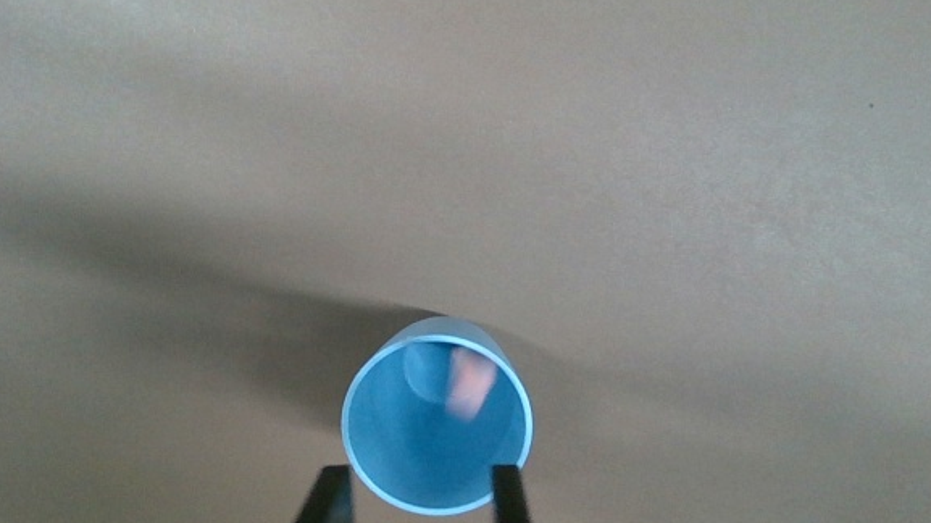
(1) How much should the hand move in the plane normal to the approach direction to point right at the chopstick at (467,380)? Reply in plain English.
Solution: The gripper should go 0.6 inches to the right and 0.9 inches down.
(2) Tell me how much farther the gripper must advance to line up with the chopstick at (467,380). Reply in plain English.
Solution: Something like 7.1 inches.
